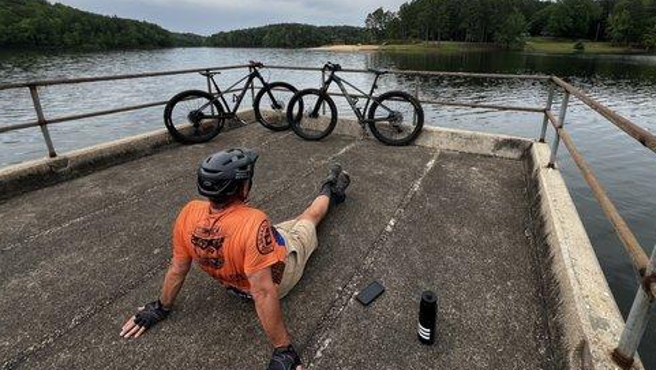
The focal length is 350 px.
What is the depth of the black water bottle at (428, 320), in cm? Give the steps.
Opposite edges: (429, 290), (424, 344)
Actual size: about 34.0 cm
Size in pixels = sqrt((429 - 424)^2 + (344 - 290)^2) = 54 px
Distance from the camera = focal length * actual size / size in pixels = 350 * 34.0 / 54 = 220.4 cm
